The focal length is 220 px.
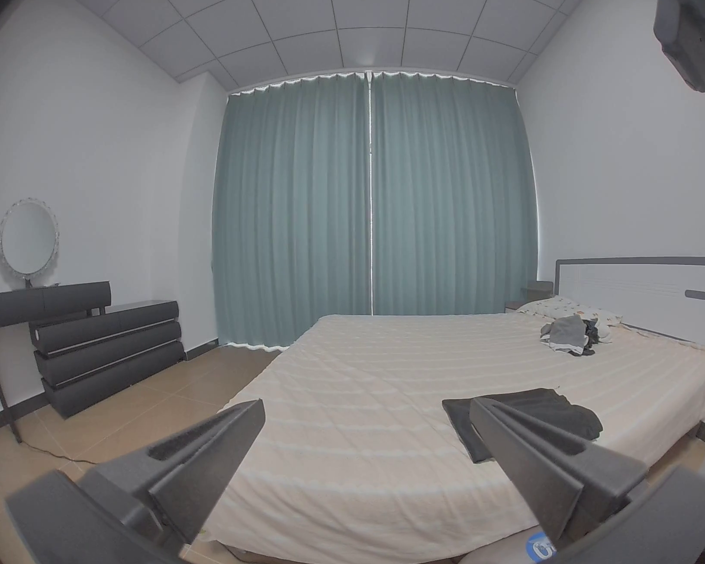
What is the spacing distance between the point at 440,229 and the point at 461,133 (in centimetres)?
103.2

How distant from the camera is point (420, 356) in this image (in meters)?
0.826

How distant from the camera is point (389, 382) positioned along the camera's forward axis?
63.0cm

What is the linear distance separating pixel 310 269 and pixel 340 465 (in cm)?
184.3

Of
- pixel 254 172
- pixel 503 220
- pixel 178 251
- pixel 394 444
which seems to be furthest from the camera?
pixel 254 172

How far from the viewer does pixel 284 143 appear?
202.5cm

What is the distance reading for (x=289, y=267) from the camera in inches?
82.33

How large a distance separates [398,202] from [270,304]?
60.61 inches

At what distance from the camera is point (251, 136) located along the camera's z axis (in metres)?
2.051

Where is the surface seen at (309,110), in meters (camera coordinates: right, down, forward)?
(-0.461, -1.759, 1.983)

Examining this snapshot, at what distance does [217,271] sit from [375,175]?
72.07 inches

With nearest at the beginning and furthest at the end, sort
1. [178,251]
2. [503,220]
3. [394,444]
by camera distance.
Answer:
1. [394,444]
2. [178,251]
3. [503,220]

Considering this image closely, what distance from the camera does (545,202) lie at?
165.0 centimetres

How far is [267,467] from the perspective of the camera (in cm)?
30.1

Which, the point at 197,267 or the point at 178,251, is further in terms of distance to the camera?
the point at 197,267

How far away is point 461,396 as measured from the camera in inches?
20.33

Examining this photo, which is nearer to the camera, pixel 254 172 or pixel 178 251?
pixel 178 251

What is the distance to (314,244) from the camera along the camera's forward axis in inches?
80.95

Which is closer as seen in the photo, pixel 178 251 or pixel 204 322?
pixel 178 251

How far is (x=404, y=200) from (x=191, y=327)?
228.7cm

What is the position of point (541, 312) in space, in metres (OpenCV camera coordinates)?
(1.379, 0.207, 1.316)

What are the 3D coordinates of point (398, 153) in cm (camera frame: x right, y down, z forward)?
(41.6, -121.0, 192.8)

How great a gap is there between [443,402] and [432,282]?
159.8cm
